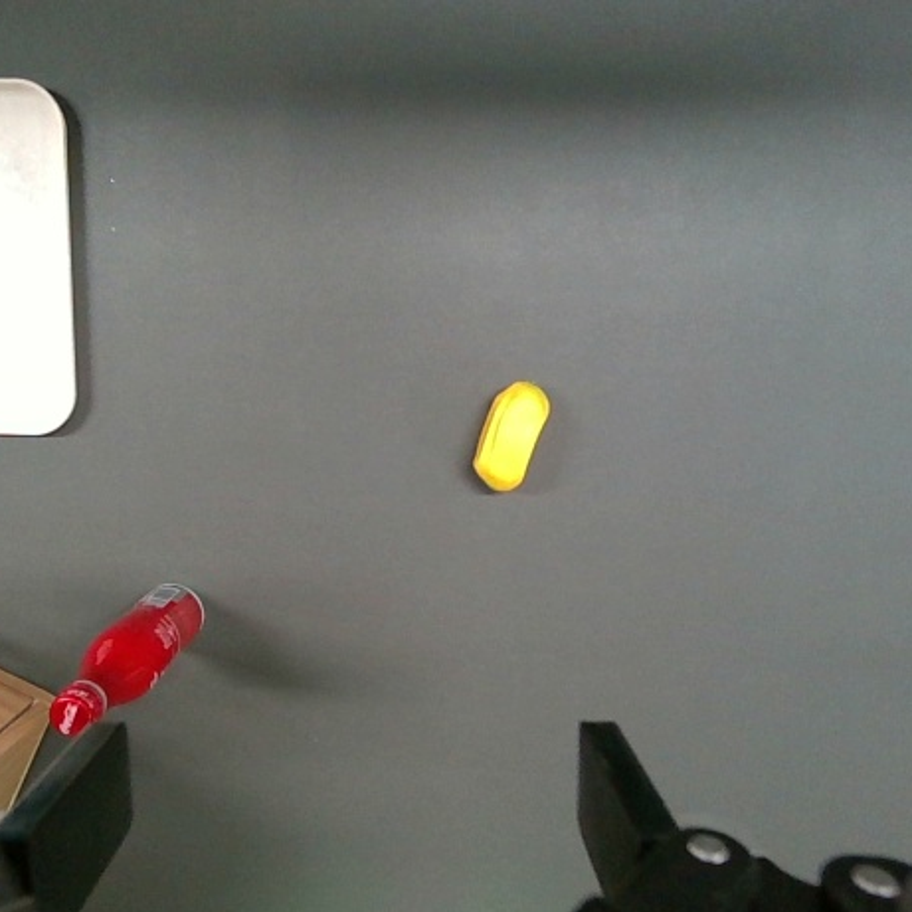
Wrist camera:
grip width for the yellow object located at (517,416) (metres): 0.04
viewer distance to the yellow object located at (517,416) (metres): 0.55
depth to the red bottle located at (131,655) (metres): 0.51
